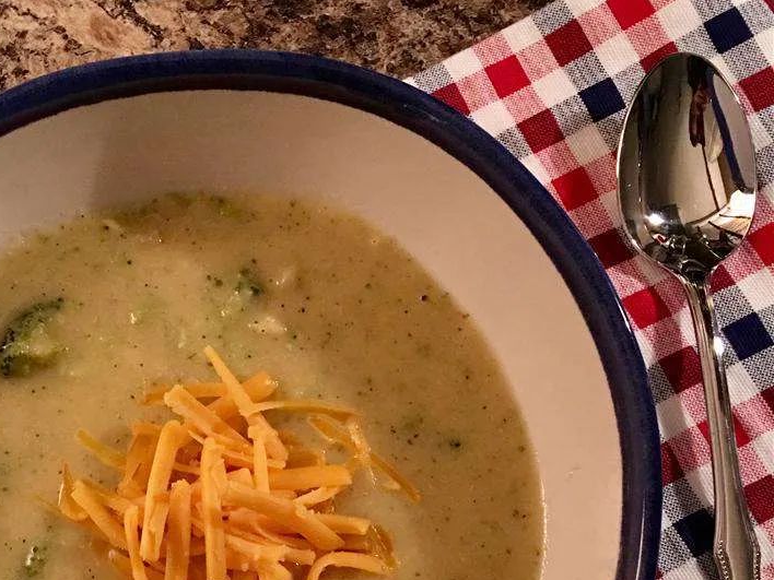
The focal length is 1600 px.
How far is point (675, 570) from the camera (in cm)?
35.2
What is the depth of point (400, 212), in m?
0.357
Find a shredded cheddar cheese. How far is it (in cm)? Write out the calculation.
Pixel: (234, 510)
Endpoints: (63, 474), (391, 546)
Size in pixels = √((391 - 63)² + (546 - 474)²) = 336 px
Real size ≈ 7.0 cm
Depth = focal length × real size / size in pixels = 1600 × 7.0 / 336 = 33.3 cm
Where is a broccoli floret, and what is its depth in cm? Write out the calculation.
Pixel: (27, 341)
Endpoints: (1, 375), (60, 298)
Size in pixels = √((60 - 1)² + (375 - 298)²) = 97 px
Real size ≈ 2.1 cm
Depth = focal length × real size / size in pixels = 1600 × 2.1 / 97 = 34.6 cm
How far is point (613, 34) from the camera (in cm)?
37.1
